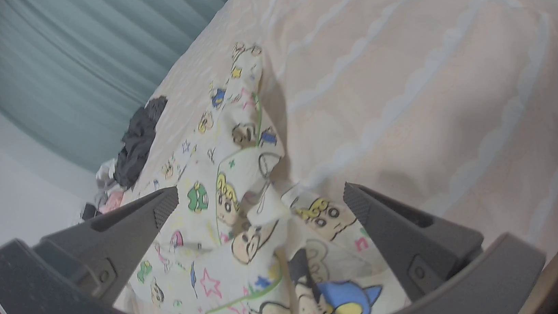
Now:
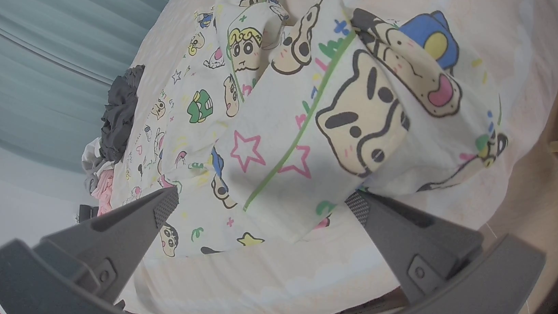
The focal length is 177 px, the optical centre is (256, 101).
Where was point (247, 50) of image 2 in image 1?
[227, 208]
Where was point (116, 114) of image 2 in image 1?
[134, 144]
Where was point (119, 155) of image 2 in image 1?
[130, 184]
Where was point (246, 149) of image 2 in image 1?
[210, 284]
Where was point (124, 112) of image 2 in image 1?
[141, 145]
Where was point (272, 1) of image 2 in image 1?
[267, 142]
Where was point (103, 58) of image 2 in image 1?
[133, 74]
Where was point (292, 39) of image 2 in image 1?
[253, 246]
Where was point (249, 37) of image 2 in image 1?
[230, 197]
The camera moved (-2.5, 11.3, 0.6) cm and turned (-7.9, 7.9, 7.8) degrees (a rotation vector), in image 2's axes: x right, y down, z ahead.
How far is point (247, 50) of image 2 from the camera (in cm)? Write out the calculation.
Match in image 1: (227, 208)
Lens distortion: too large to triangulate
Estimated depth ≈ 13.4 cm
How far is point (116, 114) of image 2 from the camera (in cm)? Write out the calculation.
Match in image 1: (134, 144)
Lens distortion: too large to triangulate
Estimated depth ≈ 54.0 cm
